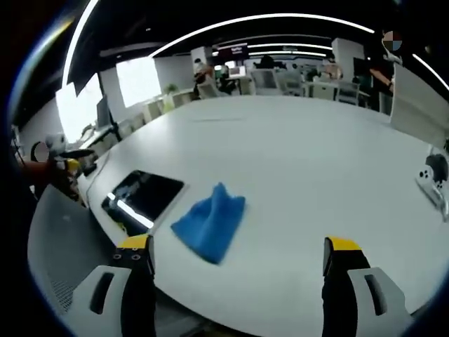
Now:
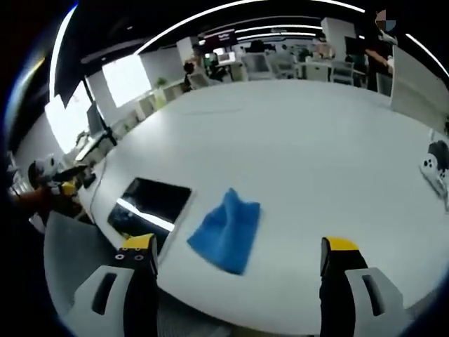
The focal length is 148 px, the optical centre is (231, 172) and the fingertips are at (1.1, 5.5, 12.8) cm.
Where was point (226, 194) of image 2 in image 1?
[215, 188]
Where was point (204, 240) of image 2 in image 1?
[187, 227]
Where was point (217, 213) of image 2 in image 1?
[203, 203]
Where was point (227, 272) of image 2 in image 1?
[205, 260]
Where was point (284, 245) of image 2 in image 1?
[266, 240]
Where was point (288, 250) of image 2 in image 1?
[270, 246]
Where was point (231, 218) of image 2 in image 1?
[215, 208]
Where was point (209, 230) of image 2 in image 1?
[194, 219]
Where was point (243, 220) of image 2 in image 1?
[227, 212]
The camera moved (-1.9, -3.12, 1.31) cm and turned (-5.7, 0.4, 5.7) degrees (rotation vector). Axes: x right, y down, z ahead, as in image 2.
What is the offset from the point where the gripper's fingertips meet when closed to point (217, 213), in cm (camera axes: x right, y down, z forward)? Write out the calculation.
Match in image 1: (203, 203)
Lens distortion: small
Corrected for the turn = (203, 203) rotated by (5.7, -0.4, -5.7) degrees = (205, 191)
Parallax in y = 191 − 213 = -22 px
Pixels from centre = 191 − 172 = 19 px
Depth = (focal length × move down − pixels from centre × move ahead) ÷ parallax = (148 × (-3.12) − 19 × 1.31) ÷ (-22) = (-461.76 − 24.89) ÷ (-22) = -486.65 ÷ (-22) = 22.1 cm
Right of the camera ≈ -2.3 cm
Down from the camera ≈ 6.3 cm
Offset = (right, down, depth) − fingertips = (-2.3, 6.3, 22.1) − (1.1, 5.5, 12.8) = (-3.4, 0.8, 9.3) cm
If I closed now, would that point be between the fingertips? no
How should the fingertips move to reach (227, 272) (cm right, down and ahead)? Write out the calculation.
Match in image 1: (205, 260)
Lens distortion: too large to triangulate
Depth ≈ 16.4 cm
Right of the camera ≈ -0.6 cm
Down from the camera ≈ 13.2 cm
Offset = (right, down, depth) − fingertips = (-0.6, 13.2, 16.4) − (1.1, 5.5, 12.8) = (-1.7, 7.7, 3.6) cm
If I closed now, would that point be between the fingertips? no
